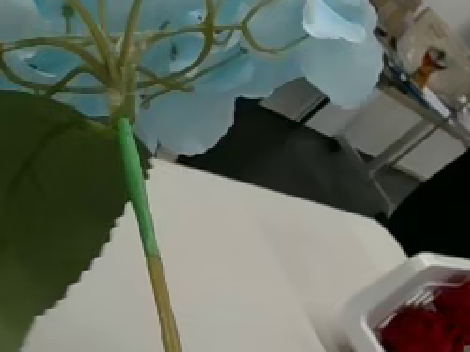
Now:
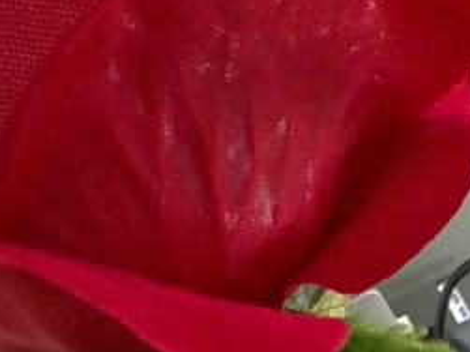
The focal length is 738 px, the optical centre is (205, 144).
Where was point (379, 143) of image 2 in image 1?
out of view
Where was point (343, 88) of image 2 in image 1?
out of view
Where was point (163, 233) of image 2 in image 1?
out of view
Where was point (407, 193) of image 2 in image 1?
out of view
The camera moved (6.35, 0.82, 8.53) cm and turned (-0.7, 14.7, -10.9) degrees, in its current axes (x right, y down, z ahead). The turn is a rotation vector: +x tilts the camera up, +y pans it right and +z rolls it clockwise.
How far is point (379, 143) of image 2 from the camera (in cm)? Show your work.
Same point in image 1: out of view, so can't triangulate
Estimated depth ≈ 8.6 cm
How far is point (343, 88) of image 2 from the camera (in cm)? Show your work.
Same point in image 1: out of view, so can't triangulate
Estimated depth ≈ 8.2 cm
